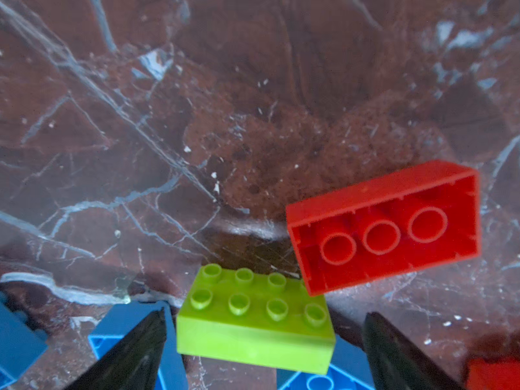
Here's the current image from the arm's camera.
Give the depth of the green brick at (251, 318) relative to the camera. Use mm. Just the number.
91
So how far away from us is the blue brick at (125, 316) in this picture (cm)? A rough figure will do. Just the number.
11
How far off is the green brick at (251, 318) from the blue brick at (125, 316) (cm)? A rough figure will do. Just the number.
7
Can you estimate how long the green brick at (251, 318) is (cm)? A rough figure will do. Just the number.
6
